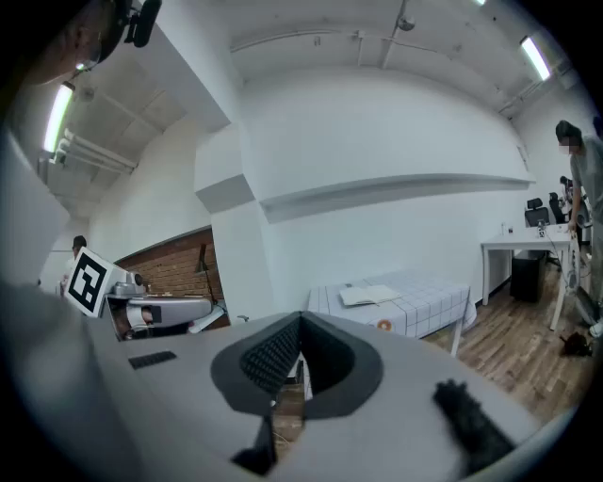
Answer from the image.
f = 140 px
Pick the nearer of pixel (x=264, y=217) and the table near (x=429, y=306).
It's the table near (x=429, y=306).
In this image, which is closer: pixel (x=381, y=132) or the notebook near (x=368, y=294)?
The notebook near (x=368, y=294) is nearer.
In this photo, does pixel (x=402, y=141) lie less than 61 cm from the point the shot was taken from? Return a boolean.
False
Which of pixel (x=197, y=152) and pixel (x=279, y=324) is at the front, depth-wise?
The nearer one is pixel (x=279, y=324).
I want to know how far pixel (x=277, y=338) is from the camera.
7.6 cm or so.
